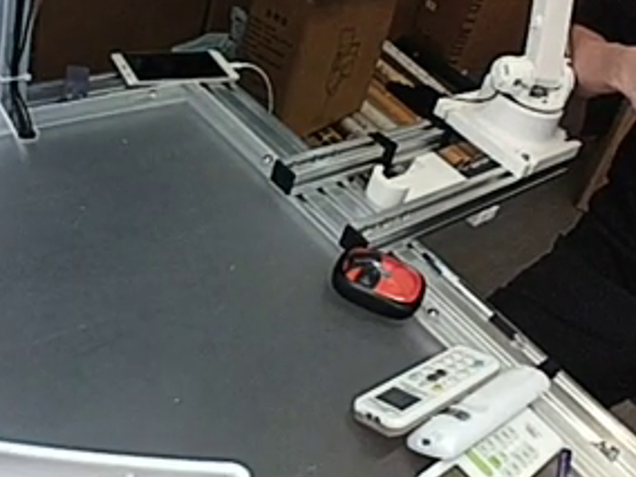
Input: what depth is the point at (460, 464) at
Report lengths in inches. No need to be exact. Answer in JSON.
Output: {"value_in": 21}
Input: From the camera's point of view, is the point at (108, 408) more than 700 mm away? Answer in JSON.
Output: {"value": false}
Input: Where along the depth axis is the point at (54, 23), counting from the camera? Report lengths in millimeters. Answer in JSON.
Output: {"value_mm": 1952}
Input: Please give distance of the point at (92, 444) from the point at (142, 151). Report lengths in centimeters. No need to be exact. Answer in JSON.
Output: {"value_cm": 36}
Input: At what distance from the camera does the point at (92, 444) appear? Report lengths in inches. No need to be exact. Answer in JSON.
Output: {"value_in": 19}
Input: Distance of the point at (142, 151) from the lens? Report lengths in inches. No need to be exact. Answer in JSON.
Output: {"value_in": 30}
